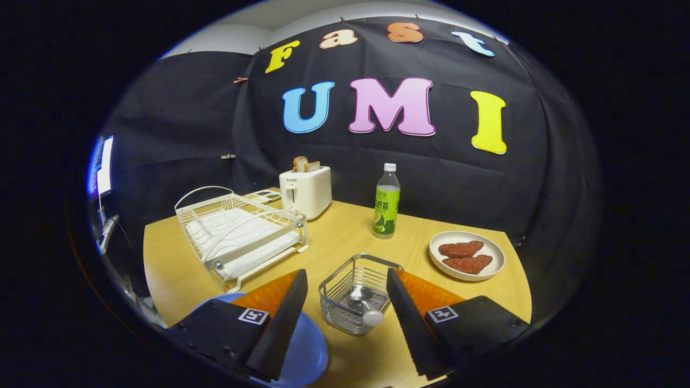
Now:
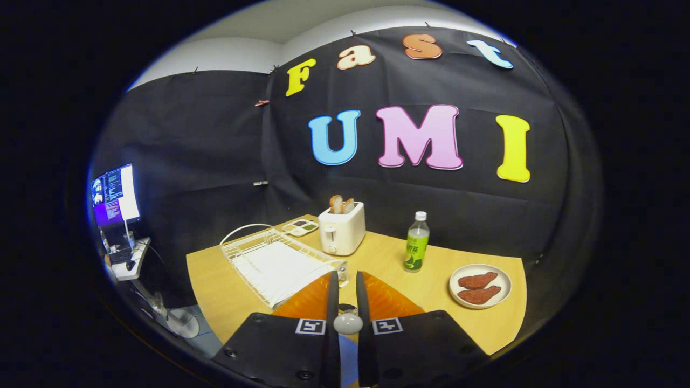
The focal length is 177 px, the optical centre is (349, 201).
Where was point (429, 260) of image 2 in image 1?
[402, 228]
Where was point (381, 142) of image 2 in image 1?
[352, 109]
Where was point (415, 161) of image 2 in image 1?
[386, 127]
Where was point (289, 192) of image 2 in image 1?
[256, 165]
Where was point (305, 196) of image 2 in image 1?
[271, 170]
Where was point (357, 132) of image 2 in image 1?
[329, 101]
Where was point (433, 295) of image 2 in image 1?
[412, 263]
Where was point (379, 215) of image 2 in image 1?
[347, 184]
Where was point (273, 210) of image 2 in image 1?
[238, 184]
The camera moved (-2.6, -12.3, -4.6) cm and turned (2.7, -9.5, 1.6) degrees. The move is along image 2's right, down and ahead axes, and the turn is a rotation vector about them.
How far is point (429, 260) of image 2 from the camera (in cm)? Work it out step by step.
Same point in image 1: (402, 228)
Lens distortion: too large to triangulate
Depth by eye ≈ 52.0 cm
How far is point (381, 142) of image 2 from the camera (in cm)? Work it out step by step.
Same point in image 1: (352, 109)
Lens distortion: too large to triangulate
Depth by eye ≈ 71.4 cm
